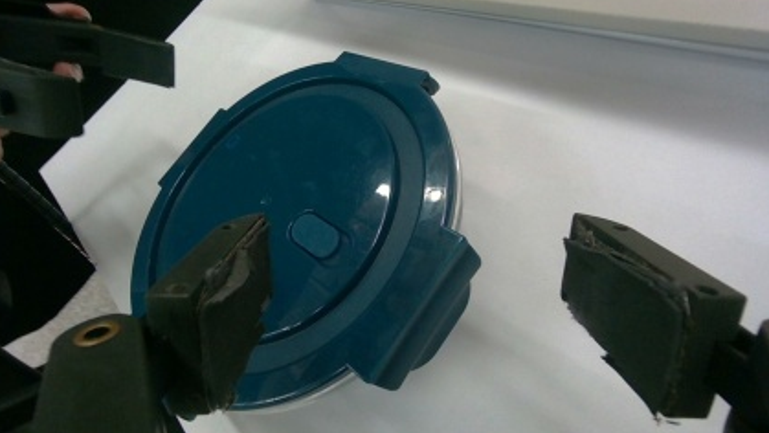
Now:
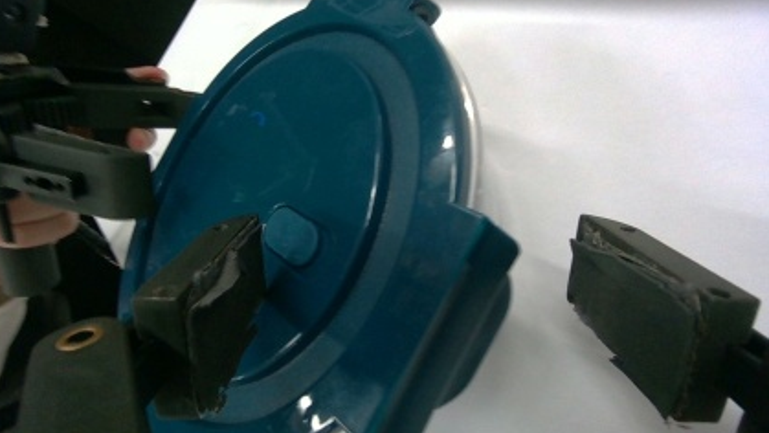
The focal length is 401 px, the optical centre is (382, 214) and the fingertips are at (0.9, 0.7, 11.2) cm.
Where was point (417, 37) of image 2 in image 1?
[423, 103]
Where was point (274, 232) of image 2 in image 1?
[299, 231]
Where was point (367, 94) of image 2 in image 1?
[383, 138]
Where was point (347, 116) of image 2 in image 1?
[368, 154]
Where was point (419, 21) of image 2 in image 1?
[423, 91]
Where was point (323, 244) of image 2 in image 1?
[343, 244]
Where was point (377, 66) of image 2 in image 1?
[390, 119]
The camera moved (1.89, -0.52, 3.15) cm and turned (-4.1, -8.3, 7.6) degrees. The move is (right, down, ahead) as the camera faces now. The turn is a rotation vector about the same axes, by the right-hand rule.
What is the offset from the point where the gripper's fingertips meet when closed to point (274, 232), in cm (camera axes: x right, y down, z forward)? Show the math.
Same point in image 1: (299, 231)
Lens distortion: small
Without the rotation = (299, 231) rotated by (4.1, 8.3, -7.6) degrees = (359, 209)
Shift in x = 359 - 274 = 85 px
Pixels from centre = 359 - 382 = -23 px
Depth = (focal length * move right - pixels from centre * move ahead) / shift = (401 * 1.89 - (-23) * 3.15) / 85 = (757.89 - (-72.45)) / 85 = 830.34 / 85 = 9.8 cm
Right of the camera = (x - centre x) * depth / focal length = (274 - 382) * 9.8 / 401 = -2.6 cm
Down from the camera = (y - centre y) * depth / focal length = (232 - 214) * 9.8 / 401 = 0.4 cm
From the fingertips = (right, down, depth) - fingertips = (-2.6, 0.4, 9.8) - (0.9, 0.7, 11.2) = (-3.5, -0.3, -1.4) cm
Would closing now pinch that exact spot? maybe
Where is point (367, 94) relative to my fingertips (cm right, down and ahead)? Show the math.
Same point in image 1: (383, 138)
Lens distortion: small
Without the rotation = (383, 138) rotated by (4.1, 8.3, -7.6) degrees = (430, 104)
Shift in x = 430 - 367 = 63 px
Pixels from centre = 430 - 382 = 48 px
Depth = (focal length * move right - pixels from centre * move ahead) / shift = (401 * 1.89 - 48 * 3.15) / 63 = (757.89 - 151.2) / 63 = 606.69 / 63 = 9.6 cm
Right of the camera = (x - centre x) * depth / focal length = (367 - 382) * 9.6 / 401 = -0.4 cm
Down from the camera = (y - centre y) * depth / focal length = (94 - 214) * 9.6 / 401 = -2.9 cm
From the fingertips = (right, down, depth) - fingertips = (-0.4, -2.9, 9.6) - (0.9, 0.7, 11.2) = (-1.3, -3.6, -1.6) cm
Would closing now pinch that exact spot? no
